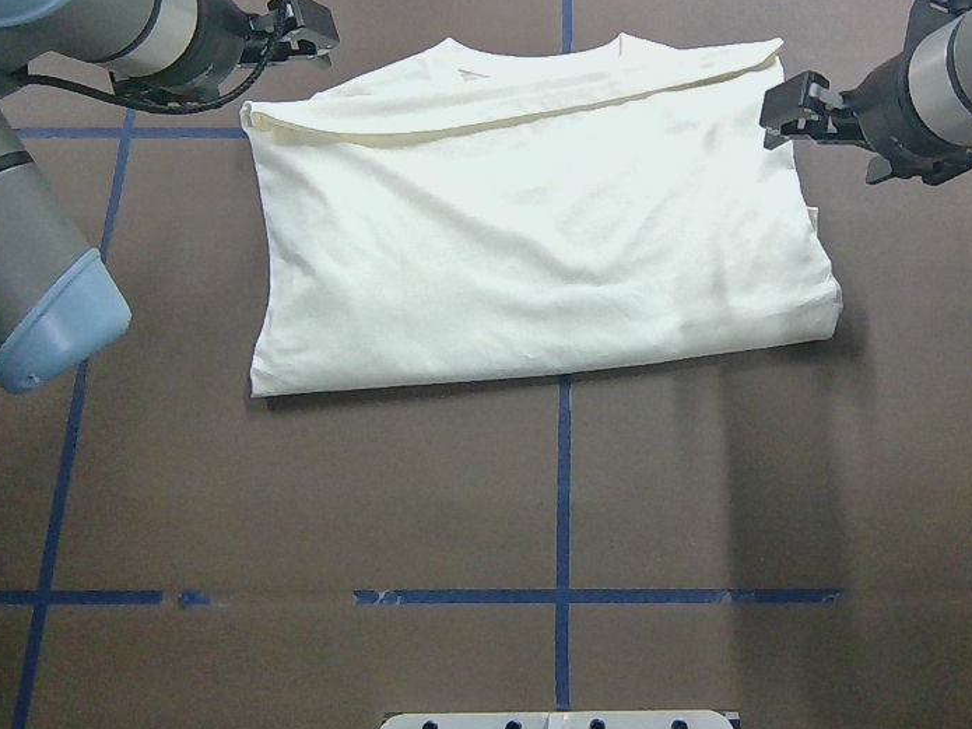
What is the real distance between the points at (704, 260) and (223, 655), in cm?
48.9
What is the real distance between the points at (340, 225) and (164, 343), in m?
0.177
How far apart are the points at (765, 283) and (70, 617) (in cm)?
60.5
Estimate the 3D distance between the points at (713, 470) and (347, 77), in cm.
49.1
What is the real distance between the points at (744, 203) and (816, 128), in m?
0.156
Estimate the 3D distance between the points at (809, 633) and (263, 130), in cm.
61.9
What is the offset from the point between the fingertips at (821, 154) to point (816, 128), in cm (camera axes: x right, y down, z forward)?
-2.1, -1.2, -7.3
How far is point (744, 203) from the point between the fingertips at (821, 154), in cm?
9.5
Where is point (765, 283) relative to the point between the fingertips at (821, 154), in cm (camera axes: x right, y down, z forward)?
-3.5, 10.4, 5.0
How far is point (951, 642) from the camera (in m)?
0.748
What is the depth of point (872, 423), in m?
0.805
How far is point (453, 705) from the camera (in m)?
0.724
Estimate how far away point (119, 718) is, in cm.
72.1
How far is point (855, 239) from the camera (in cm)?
86.3
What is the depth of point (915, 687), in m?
0.734
